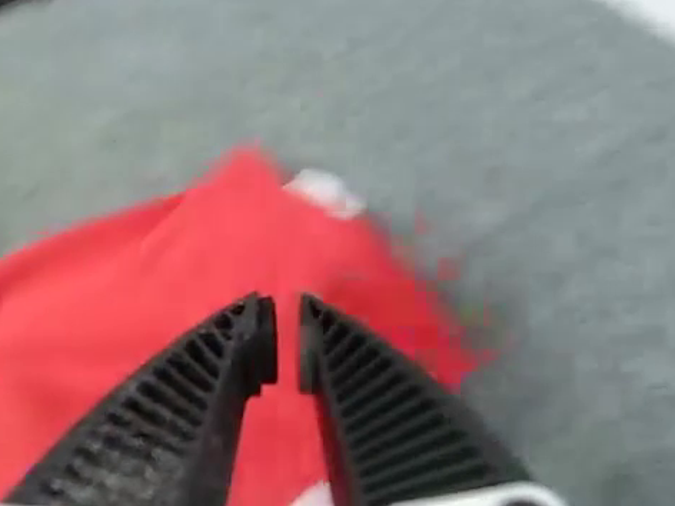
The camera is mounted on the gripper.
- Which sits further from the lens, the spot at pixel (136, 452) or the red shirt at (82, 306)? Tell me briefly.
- The more distant is the red shirt at (82, 306).
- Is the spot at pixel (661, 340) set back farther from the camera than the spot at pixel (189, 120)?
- No
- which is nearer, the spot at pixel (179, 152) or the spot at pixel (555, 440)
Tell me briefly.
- The spot at pixel (555, 440) is the nearer one.
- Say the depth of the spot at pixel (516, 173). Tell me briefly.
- Roughly 32 centimeters from the viewpoint.
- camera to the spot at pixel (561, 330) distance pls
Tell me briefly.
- Maybe 28 centimeters.
